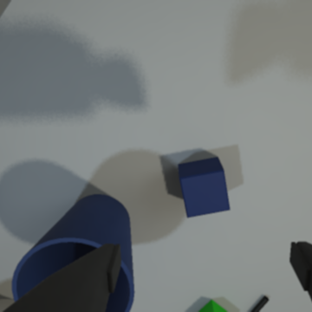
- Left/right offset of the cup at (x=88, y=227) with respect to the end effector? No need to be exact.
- About 76 mm left, I think.
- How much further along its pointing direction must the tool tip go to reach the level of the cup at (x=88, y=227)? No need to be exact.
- 83 mm along the approach axis.
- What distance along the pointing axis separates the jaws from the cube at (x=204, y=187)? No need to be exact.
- Roughly 130 mm ahead of the tips.
